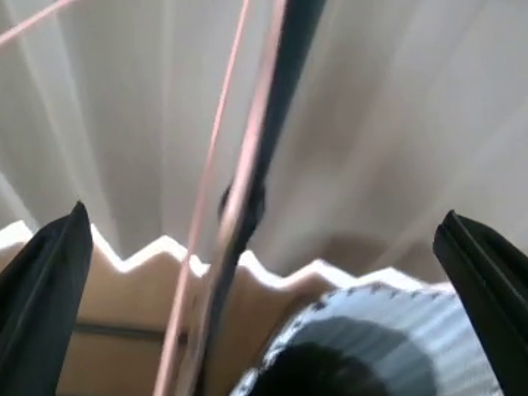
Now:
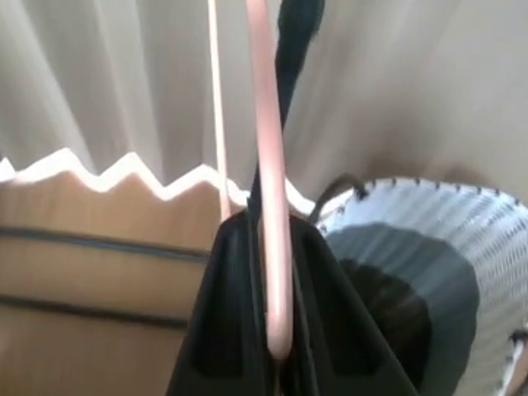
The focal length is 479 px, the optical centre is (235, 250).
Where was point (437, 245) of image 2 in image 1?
[397, 335]
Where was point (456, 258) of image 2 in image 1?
[415, 349]
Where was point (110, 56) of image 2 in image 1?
[60, 146]
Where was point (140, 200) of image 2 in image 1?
[97, 273]
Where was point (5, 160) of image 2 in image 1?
out of view
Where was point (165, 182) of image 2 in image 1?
[122, 255]
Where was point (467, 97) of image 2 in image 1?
[423, 187]
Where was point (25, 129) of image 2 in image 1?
out of view
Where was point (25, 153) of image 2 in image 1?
out of view
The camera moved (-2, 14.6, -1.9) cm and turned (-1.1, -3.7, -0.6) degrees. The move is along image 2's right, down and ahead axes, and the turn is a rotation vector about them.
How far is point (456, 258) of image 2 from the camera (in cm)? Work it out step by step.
Same point in image 1: (415, 349)
Lens distortion: small
Corrected for the turn = (415, 349) rotated by (1.1, 3.7, 0.6) degrees = (449, 344)
Shift in y = 344 - 258 = 86 px
Pixels from centre = 344 - 250 = 94 px
Depth = (focal length * move down - pixels from centre * move ahead) / shift = (479 * 14.6 - 94 * (-1.9)) / 86 = (6993.4 - (-178.6)) / 86 = 7172 / 86 = 83.4 cm
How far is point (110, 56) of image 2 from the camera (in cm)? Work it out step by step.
Same point in image 1: (60, 146)
Lens distortion: small
Corrected for the turn = (60, 146) rotated by (1.1, 3.7, 0.6) degrees = (95, 137)
Shift in y = 137 - 56 = 81 px
Pixels from centre = 137 - 250 = -113 px
Depth = (focal length * move down - pixels from centre * move ahead) / shift = (479 * 14.6 - (-113) * (-1.9)) / 81 = (6993.4 - 214.7) / 81 = 6778.7 / 81 = 83.7 cm
